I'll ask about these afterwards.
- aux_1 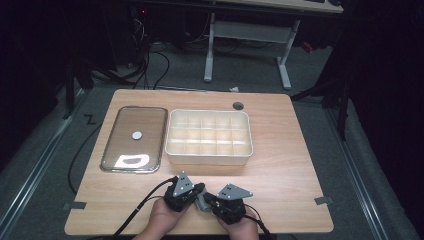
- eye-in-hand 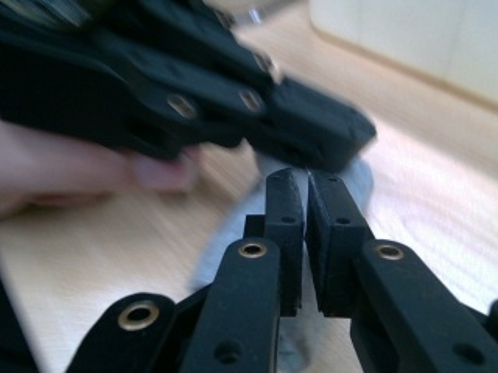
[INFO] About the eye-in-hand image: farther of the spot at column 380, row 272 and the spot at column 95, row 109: the spot at column 95, row 109
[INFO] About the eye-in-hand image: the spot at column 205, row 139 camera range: 100 mm
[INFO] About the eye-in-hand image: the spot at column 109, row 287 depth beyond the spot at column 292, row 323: 45 mm
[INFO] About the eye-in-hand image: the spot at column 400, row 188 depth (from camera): 146 mm
